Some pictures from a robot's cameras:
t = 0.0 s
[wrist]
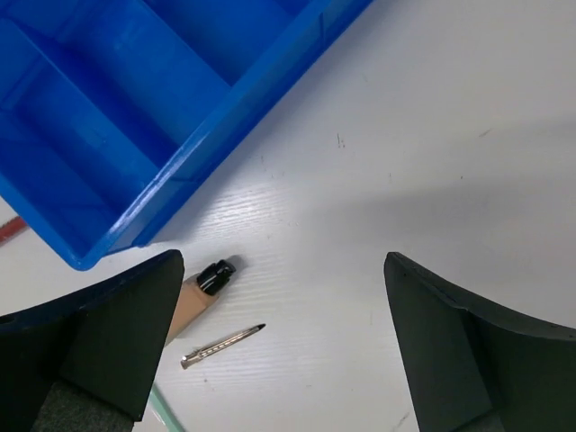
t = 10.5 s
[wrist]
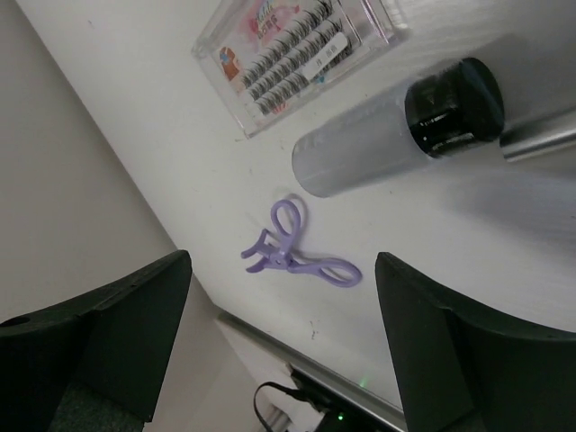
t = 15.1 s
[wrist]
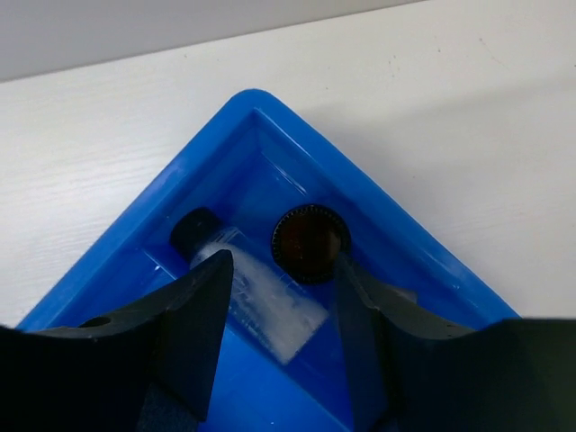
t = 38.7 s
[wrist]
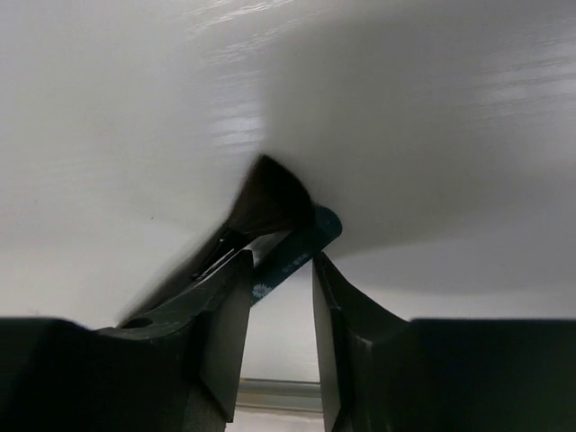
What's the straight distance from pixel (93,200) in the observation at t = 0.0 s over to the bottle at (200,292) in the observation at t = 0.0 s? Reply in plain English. I get 5.1 inches.
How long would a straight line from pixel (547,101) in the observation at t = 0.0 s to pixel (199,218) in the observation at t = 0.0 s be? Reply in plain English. Straight line: 12.5 inches.
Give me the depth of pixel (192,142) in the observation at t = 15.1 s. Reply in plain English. Roughly 5.9 inches from the viewpoint.
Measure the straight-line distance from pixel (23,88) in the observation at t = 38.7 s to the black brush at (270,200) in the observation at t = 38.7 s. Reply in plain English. That's roughly 3.5 inches.
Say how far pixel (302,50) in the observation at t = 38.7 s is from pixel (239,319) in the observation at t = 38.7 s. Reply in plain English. It comes to 3.5 inches.
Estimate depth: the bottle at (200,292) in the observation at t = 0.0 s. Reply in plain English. Looks like 11.9 inches.
